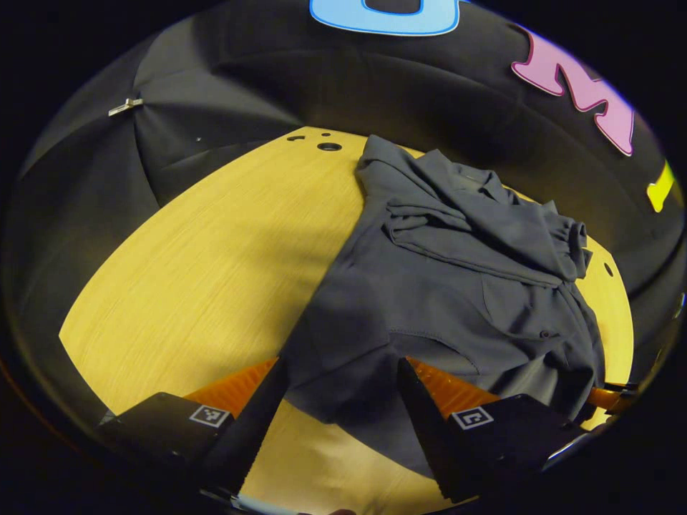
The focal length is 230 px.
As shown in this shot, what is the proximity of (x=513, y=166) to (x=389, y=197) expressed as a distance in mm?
381

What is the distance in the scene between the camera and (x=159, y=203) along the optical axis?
50.8 cm

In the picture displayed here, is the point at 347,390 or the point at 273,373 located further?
the point at 347,390

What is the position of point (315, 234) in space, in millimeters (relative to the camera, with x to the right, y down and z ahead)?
(-32, -30, 260)

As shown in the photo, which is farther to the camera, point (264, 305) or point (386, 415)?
point (264, 305)

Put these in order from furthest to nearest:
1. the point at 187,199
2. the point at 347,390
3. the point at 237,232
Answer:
the point at 187,199 > the point at 237,232 > the point at 347,390

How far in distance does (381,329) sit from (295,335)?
2.72 inches

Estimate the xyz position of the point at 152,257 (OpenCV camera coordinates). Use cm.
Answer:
(-24.0, -0.2, 21.4)

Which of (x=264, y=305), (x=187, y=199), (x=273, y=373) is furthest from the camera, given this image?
(x=187, y=199)

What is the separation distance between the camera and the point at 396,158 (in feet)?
1.01

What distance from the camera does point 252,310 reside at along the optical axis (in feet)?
0.61

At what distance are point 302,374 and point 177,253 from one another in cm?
21.1

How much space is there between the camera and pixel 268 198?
0.996ft

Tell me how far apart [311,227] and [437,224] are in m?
0.17

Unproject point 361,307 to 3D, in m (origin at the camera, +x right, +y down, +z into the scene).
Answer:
(0.015, 0.047, 0.188)

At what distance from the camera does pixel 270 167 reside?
0.38 meters

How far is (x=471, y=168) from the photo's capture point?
0.44 metres

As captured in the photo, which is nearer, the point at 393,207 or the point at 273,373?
the point at 273,373

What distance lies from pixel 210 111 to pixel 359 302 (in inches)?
26.45

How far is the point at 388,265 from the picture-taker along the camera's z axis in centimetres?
22.9

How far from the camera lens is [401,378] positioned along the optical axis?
0.13 metres

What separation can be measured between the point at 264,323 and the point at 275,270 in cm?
6.3

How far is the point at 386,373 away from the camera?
0.476ft
